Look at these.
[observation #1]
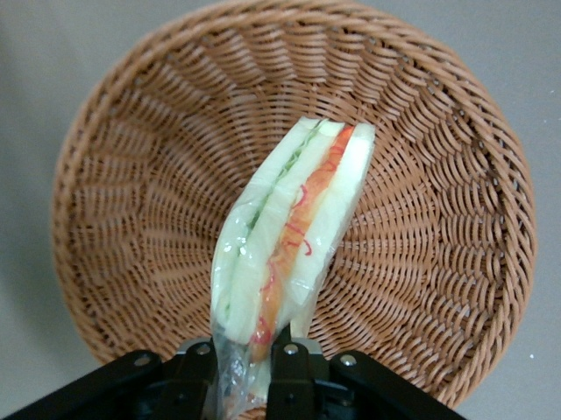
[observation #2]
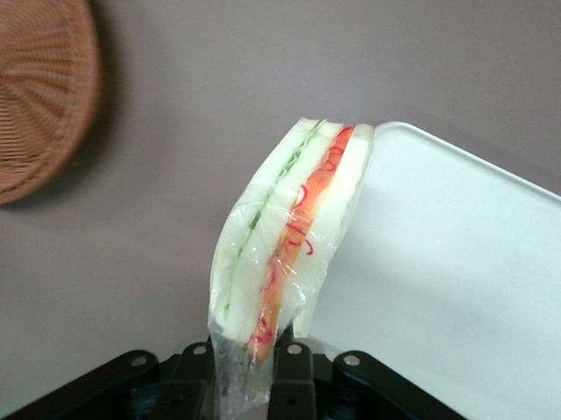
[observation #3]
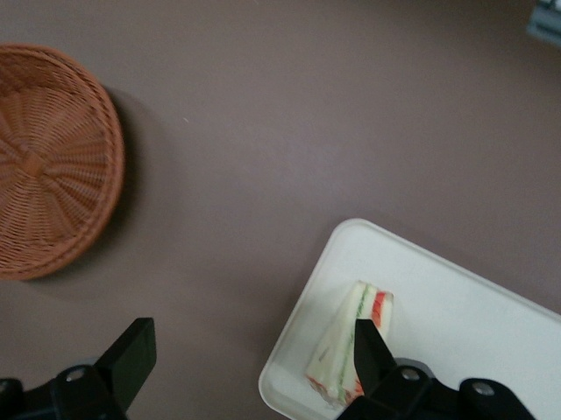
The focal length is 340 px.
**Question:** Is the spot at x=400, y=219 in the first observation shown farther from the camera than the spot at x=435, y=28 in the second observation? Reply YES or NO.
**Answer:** NO.

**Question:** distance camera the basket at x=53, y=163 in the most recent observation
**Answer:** Approx. 45.0 centimeters.

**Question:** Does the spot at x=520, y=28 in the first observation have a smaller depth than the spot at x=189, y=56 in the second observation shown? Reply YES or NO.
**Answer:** YES.

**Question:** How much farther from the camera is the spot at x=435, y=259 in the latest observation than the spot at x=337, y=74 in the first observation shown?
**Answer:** 20.4 centimeters.

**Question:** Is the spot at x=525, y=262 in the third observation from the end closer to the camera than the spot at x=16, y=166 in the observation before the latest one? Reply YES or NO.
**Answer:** YES.

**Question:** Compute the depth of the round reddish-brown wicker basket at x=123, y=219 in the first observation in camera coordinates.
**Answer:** Approx. 24.8 centimeters.

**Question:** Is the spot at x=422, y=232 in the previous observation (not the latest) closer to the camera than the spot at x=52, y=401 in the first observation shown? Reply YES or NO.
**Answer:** NO.

